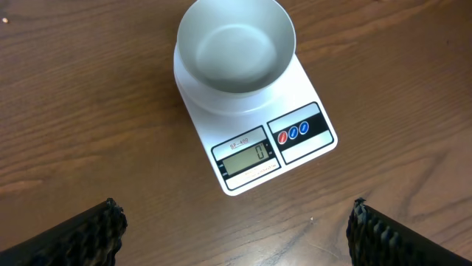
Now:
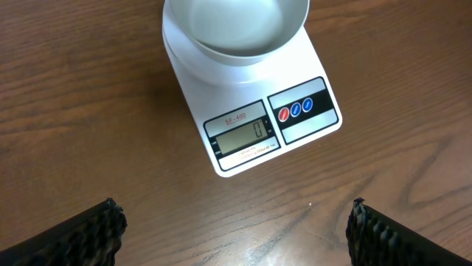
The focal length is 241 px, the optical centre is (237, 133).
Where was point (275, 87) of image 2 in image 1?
[273, 114]
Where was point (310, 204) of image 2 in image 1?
[311, 218]
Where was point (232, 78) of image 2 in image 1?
[234, 109]
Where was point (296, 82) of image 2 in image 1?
[292, 108]
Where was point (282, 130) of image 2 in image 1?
[281, 151]
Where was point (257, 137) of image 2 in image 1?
[259, 158]
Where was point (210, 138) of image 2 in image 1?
[217, 161]
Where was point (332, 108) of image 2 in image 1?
[327, 129]
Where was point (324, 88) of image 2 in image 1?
[319, 111]
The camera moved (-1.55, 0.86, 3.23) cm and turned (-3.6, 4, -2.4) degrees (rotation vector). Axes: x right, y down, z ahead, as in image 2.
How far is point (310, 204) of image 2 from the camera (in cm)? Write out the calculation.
Same point in image 1: (311, 218)
Lens distortion: small
Corrected for the turn = (311, 218) rotated by (3.6, -4, 2.4) degrees = (289, 203)
Disparity in x = 289 - 310 = -21 px
Pixels from centre = 289 - 237 = 52 px
Depth = (focal length * move right - pixels from centre * move ahead) / disparity = (241 * (-1.55) - 52 * 3.23) / (-21) = (-373.55 - 167.96) / (-21) = -541.51 / (-21) = 25.8 cm
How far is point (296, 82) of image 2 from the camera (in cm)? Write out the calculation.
Same point in image 1: (292, 108)
Lens distortion: small
Corrected for the turn = (292, 108) rotated by (3.6, -4, 2.4) degrees = (276, 95)
Disparity in x = 276 - 296 = -20 px
Pixels from centre = 276 - 237 = 39 px
Depth = (focal length * move right - pixels from centre * move ahead) / disparity = (241 * (-1.55) - 39 * 3.23) / (-20) = (-373.55 - 125.97) / (-20) = -499.52 / (-20) = 25.0 cm
